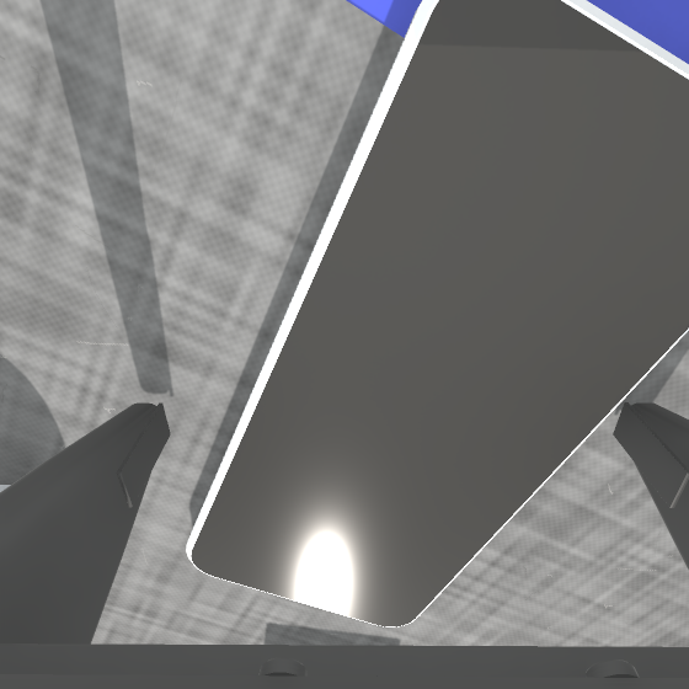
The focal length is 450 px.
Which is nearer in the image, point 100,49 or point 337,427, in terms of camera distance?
point 100,49

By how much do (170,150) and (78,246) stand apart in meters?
0.03

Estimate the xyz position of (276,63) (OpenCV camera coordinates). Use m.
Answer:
(-0.012, -0.048, 0.076)

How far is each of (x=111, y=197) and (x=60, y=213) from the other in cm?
1.1

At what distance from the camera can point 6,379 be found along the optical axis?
0.359 feet

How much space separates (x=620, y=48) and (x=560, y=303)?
1.62 inches

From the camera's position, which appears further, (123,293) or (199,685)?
(123,293)

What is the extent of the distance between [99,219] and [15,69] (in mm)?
27

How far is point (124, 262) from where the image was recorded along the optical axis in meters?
0.09

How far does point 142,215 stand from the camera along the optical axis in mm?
89

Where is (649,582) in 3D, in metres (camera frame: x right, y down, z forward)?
(0.095, 0.074, 0.139)

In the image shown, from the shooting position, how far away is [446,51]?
0.222 feet

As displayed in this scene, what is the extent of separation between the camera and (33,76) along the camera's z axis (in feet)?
0.26

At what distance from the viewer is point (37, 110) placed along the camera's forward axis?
0.264 ft

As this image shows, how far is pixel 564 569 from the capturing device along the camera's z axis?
0.451 ft

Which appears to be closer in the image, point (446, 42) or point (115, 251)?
point (446, 42)

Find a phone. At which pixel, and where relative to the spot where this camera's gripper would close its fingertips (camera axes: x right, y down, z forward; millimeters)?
[461,306], offset (12, -25, -19)

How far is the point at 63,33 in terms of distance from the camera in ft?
0.25
